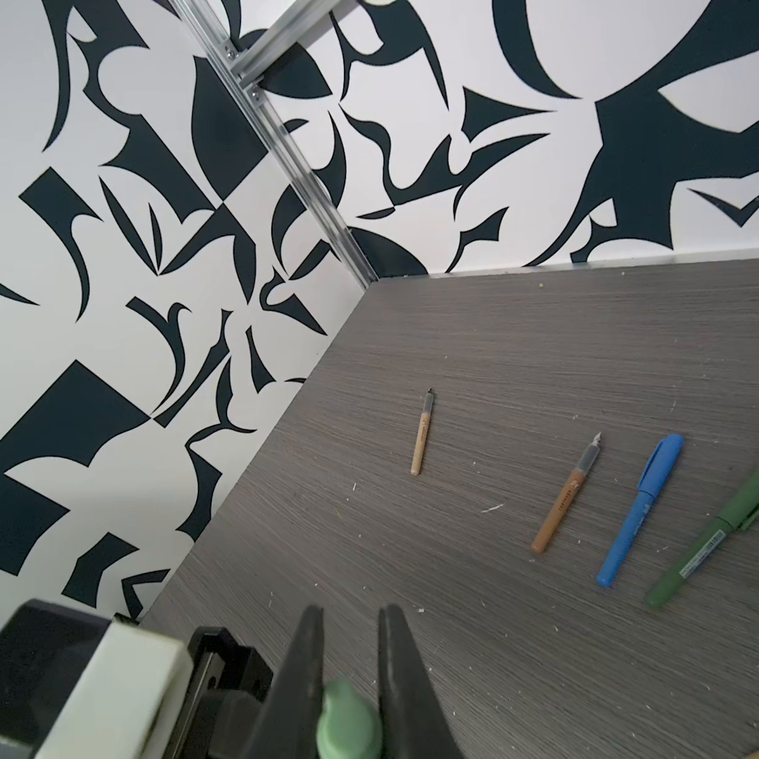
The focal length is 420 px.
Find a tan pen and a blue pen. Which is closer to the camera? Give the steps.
Tan pen: at (578, 475), depth ≈ 39.3 cm
Blue pen: at (658, 467), depth ≈ 35.7 cm
Comparison: 35.7 < 39.3
Closer: blue pen
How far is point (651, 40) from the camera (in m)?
0.391
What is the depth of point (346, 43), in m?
0.558
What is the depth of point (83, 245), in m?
0.598
